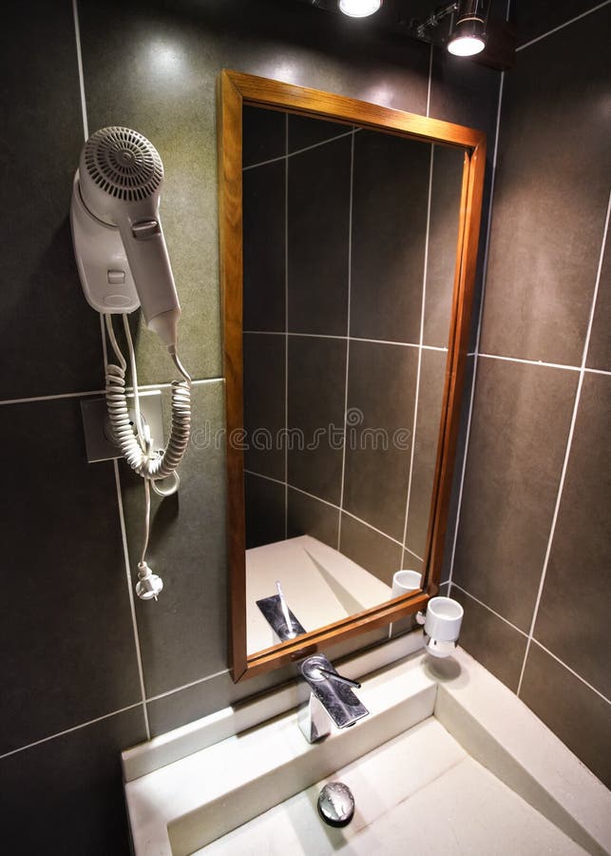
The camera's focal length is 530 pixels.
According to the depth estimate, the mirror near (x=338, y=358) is 0.777 m from the camera.
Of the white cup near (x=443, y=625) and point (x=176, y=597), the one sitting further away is the white cup near (x=443, y=625).
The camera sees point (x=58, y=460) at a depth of 0.580 m.
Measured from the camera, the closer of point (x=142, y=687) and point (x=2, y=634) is point (x=2, y=634).
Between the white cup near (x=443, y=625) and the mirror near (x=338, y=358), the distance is 0.455 m.
